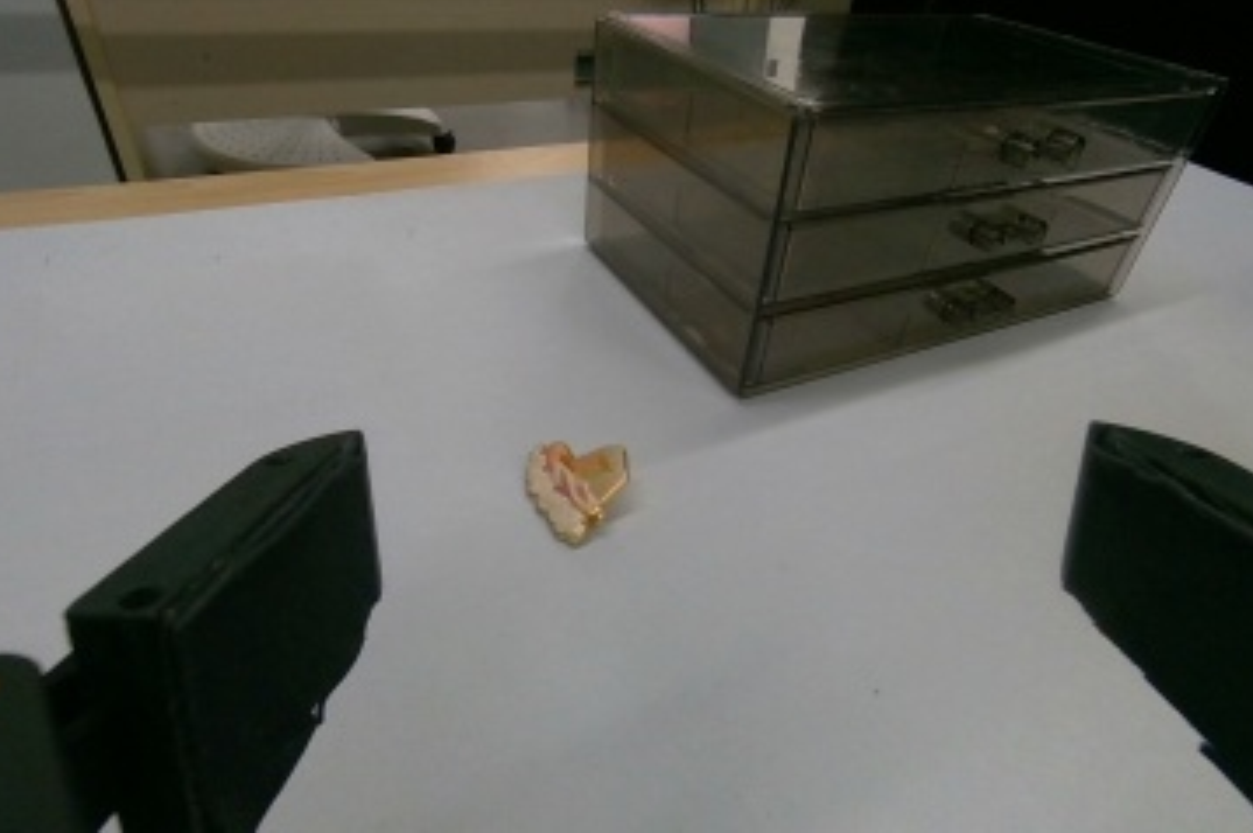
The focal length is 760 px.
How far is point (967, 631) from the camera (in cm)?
21.1
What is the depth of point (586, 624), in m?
0.201
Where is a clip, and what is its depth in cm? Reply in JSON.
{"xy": [575, 484], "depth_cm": 23.0}
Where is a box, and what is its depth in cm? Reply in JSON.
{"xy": [880, 180], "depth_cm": 25.3}
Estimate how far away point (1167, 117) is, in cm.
31.6
